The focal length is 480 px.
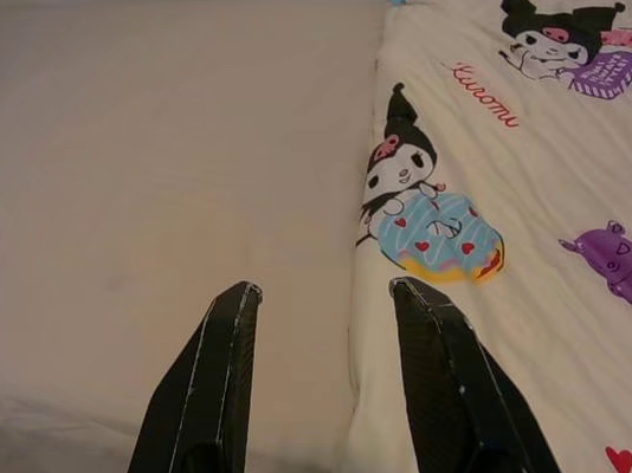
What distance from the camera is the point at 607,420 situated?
399mm

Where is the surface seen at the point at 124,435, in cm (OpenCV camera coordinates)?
(-17.0, 17.8, 42.3)

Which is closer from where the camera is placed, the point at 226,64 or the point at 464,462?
the point at 464,462

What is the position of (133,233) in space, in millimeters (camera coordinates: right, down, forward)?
(-208, -3, 548)

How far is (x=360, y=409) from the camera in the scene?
1.252 feet

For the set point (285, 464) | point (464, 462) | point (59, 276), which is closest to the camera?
point (464, 462)

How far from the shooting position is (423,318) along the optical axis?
9.0 cm

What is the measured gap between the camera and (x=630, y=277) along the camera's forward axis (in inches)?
19.11

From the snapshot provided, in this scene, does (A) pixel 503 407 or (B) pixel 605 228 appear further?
(B) pixel 605 228

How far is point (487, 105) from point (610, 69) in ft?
0.68

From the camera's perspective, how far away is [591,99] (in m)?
0.67

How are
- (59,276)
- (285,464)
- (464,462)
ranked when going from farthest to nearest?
(59,276)
(285,464)
(464,462)

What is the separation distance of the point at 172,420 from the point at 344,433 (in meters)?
0.36

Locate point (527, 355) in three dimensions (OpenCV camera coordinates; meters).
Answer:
(0.186, 0.105, 0.433)

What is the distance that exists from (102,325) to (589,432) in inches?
17.43

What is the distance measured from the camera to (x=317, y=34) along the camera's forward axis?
846 millimetres

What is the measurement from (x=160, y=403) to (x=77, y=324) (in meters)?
0.46

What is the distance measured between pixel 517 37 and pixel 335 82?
0.943 ft

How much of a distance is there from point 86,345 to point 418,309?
1.471 feet

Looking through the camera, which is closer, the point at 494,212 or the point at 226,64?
the point at 494,212

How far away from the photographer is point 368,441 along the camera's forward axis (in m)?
0.37

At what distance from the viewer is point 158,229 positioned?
21.67 inches

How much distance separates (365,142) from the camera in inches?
25.39
